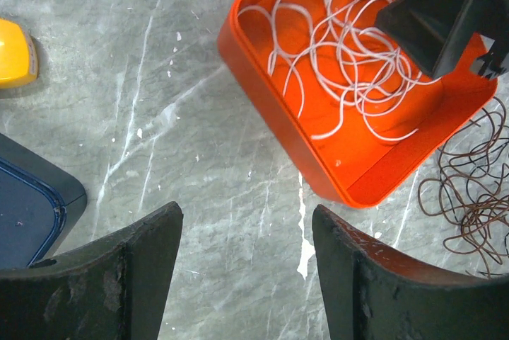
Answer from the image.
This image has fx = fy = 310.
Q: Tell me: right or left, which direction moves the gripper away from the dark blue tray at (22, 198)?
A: Right.
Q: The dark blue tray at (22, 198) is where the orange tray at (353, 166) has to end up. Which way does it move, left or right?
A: Left.
